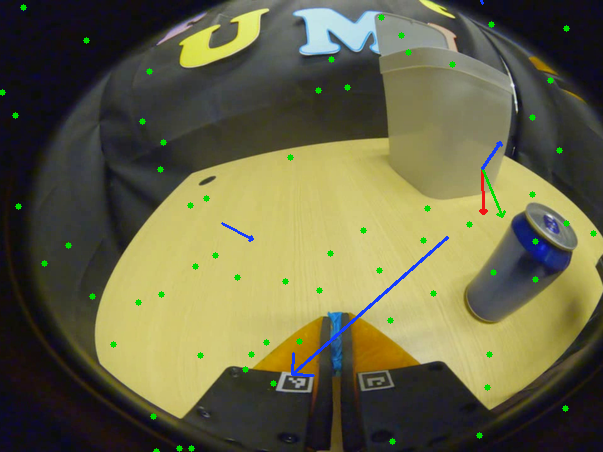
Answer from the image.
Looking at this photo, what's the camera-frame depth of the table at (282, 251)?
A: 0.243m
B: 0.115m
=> A
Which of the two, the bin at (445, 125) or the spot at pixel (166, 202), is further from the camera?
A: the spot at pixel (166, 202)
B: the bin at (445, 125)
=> A
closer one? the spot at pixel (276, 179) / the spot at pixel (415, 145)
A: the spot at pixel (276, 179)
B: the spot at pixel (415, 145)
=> B
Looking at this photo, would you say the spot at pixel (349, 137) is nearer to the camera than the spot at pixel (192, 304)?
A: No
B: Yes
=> A
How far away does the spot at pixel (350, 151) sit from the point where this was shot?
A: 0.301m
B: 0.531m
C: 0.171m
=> B
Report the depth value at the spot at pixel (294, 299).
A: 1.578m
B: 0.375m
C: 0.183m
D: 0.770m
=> C
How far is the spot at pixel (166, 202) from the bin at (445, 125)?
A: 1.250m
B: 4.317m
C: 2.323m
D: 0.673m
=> D
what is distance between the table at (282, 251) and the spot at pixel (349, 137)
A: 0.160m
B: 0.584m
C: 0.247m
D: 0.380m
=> B
